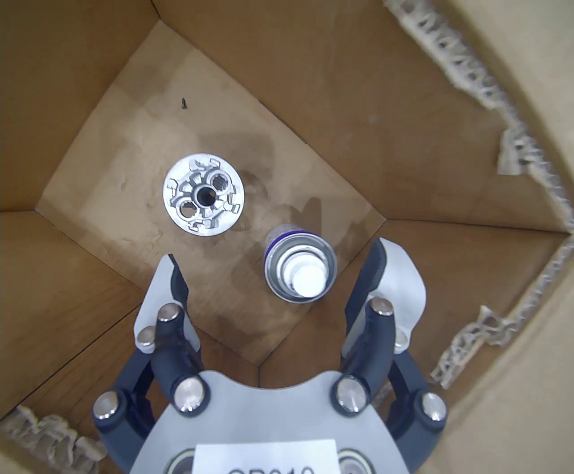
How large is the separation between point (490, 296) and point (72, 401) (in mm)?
225

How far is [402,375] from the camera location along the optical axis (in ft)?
0.240

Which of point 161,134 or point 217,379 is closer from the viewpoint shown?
point 217,379

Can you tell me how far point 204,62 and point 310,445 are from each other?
0.832 ft

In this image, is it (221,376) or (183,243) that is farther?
(183,243)

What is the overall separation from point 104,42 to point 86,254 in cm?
18.1

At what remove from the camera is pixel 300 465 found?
0.044 m

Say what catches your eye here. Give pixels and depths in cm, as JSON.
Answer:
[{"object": "tiny dark screw", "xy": [183, 102], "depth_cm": 18.9}, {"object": "upright spray can", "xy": [299, 269], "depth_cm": 11.6}]

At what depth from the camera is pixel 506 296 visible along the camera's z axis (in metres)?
0.099

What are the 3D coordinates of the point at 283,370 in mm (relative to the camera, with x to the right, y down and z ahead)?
(0, 133, 205)

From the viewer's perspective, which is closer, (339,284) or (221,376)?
(221,376)

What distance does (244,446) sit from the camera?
0.047m

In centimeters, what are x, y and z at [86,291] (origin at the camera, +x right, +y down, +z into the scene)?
(-16.1, 4.9, 17.0)

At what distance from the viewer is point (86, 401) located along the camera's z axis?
10.8 cm

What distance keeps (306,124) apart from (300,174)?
1.90 inches

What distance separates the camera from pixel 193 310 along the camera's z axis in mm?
220

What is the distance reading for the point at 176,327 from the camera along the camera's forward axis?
0.249ft

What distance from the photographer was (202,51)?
0.600ft
